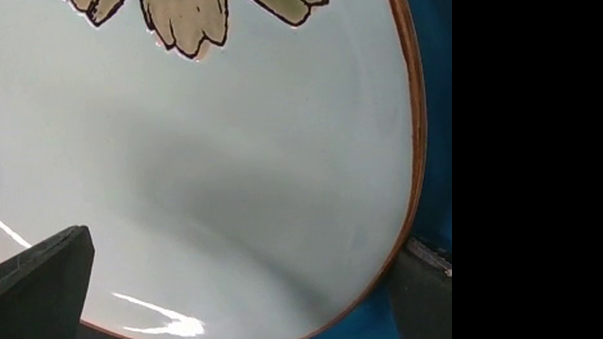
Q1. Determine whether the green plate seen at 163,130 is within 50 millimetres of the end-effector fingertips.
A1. Yes.

